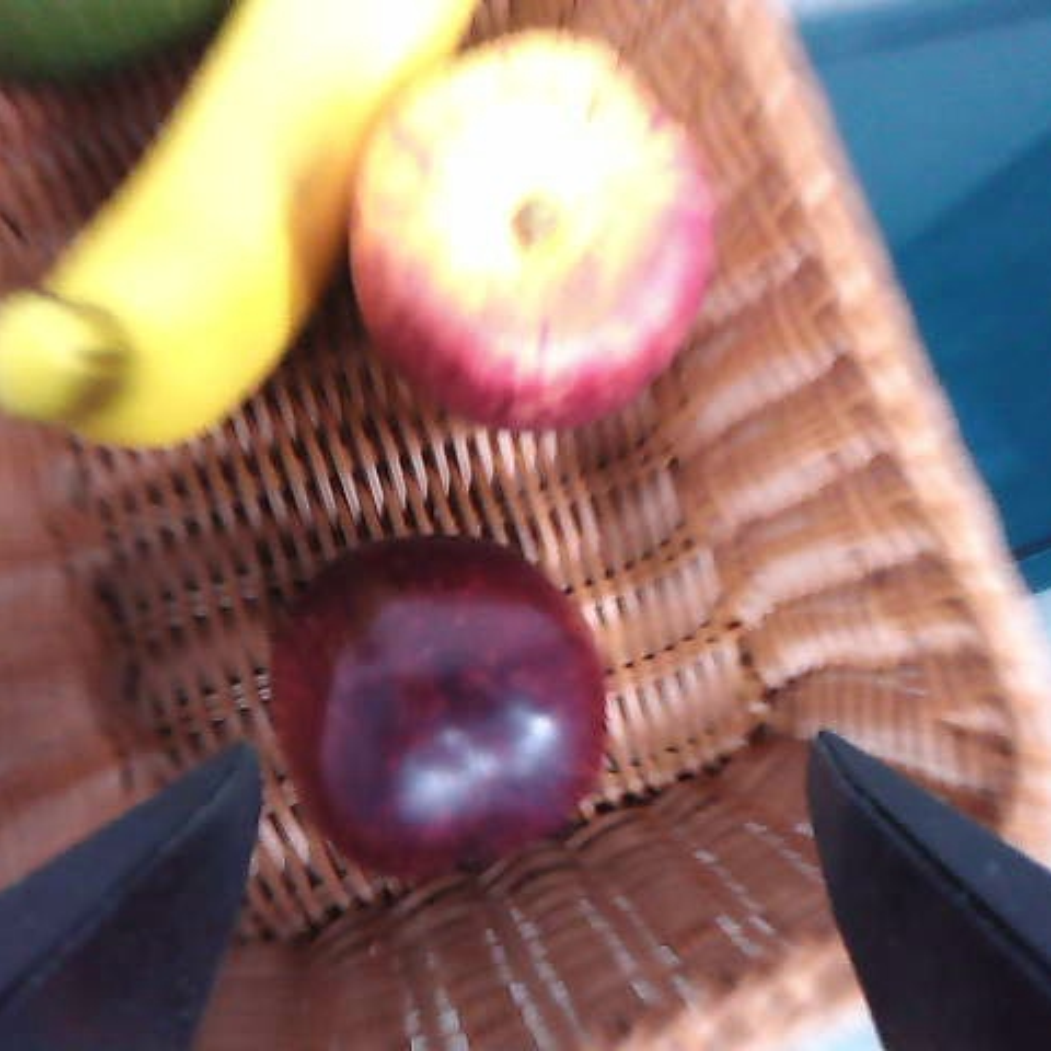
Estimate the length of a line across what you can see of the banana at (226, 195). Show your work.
Real size ≈ 4.0 cm
Opposite edges: (157, 139), (323, 275)
Apparent size = √((323 - 157)² + (275 - 139)²) = 215 px
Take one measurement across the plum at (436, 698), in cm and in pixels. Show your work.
Real size ≈ 5.9 cm
Opposite edges: (281, 751), (594, 646)
Apparent size = √((594 - 281)² + (751 - 646)²) = 330 px
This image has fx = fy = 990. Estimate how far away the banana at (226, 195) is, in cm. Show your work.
Distance = focal length · real size / apparent size = 990 · 4.0 / 215 = 18.4 cm
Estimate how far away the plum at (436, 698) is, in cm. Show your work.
Distance = focal length · real size / apparent size = 990 · 5.9 / 330 = 17.7 cm
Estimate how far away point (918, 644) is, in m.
0.197
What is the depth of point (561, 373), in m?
0.176
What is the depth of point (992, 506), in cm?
26.0
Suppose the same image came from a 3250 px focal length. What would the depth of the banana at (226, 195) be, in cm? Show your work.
Distance = focal length · real size / apparent size = 3250 · 4.0 / 215 = 60.5 cm
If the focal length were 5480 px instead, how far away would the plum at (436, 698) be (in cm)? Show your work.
Distance = focal length · real size / apparent size = 5480 · 5.9 / 330 = 98.0 cm
